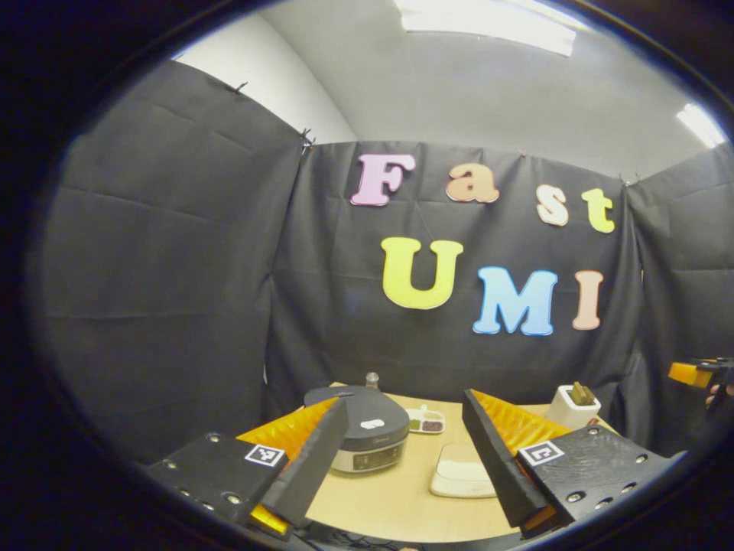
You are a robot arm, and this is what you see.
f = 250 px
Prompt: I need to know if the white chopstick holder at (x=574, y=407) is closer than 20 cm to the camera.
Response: No

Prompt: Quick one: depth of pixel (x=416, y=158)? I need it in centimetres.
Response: 102.9

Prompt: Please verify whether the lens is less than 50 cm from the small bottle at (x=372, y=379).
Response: No

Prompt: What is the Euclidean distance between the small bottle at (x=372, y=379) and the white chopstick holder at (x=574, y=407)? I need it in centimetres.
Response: 69.0

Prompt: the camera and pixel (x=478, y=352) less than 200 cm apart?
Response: Yes

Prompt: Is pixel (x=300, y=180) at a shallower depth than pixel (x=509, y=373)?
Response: No

